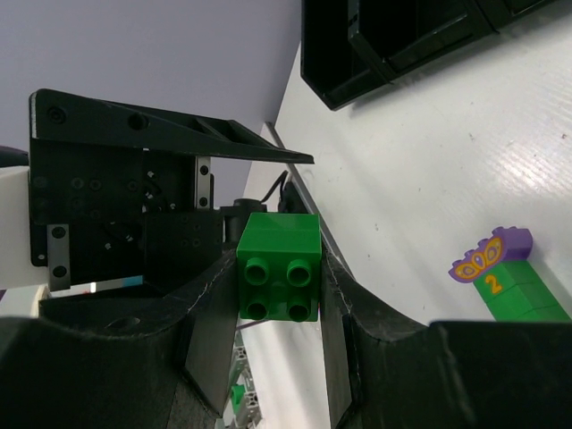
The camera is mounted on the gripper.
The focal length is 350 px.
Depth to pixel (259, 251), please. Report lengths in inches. 5.2 in.
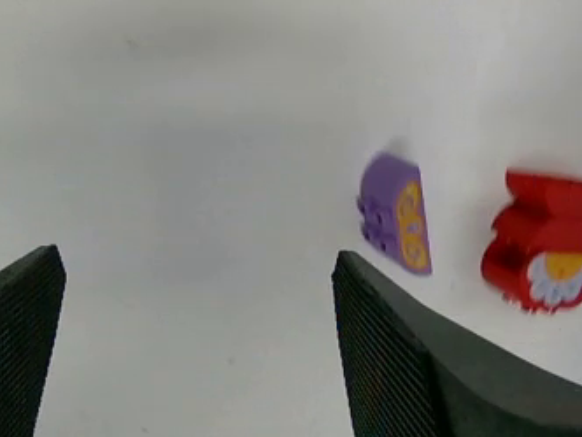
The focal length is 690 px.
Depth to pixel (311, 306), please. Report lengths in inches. 15.5 in.
